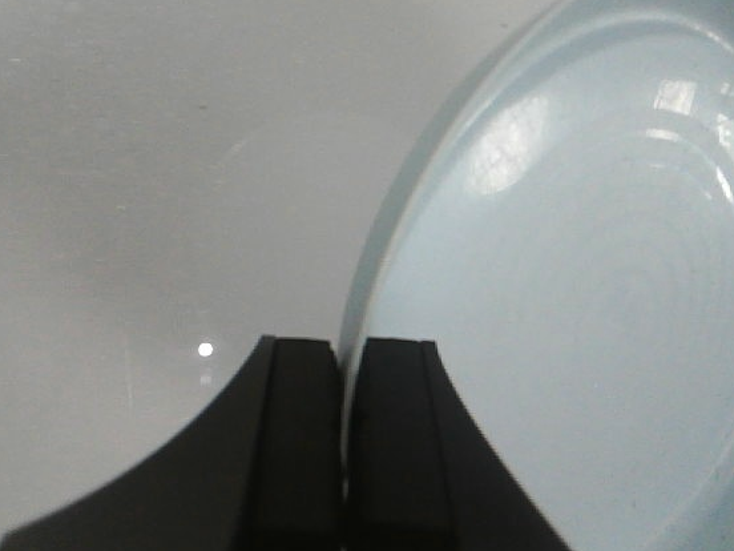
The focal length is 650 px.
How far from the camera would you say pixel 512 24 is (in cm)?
28.8

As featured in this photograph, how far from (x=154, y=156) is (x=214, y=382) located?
0.09 meters

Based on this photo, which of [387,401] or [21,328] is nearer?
[387,401]

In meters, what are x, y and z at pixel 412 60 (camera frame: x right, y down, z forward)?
(0.019, -0.091, 0.274)

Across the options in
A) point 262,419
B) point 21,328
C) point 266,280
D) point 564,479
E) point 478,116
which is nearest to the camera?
point 262,419

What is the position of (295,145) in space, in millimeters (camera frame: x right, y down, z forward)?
(-29, -53, 261)

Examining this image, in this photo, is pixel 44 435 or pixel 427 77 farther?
pixel 427 77

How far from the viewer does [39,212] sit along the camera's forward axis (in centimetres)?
23.1

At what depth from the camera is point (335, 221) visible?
0.27 meters

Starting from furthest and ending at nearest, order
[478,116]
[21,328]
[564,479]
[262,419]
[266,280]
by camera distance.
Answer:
[266,280] → [21,328] → [564,479] → [478,116] → [262,419]

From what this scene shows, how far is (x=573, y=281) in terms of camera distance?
0.16 m

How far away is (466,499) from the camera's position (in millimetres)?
78

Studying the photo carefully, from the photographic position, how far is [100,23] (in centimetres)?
23.1

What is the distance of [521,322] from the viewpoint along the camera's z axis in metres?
0.16

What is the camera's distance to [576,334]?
0.16 meters

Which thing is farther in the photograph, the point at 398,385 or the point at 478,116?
the point at 478,116

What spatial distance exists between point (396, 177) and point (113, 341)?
4.95 inches

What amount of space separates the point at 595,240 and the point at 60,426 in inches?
7.83

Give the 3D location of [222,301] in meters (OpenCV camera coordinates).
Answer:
(-0.057, 0.010, 0.258)

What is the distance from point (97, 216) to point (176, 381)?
70 mm

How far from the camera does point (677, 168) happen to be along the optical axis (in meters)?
0.16

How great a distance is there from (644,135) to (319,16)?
5.90 inches

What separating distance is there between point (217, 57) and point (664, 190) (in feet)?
0.55
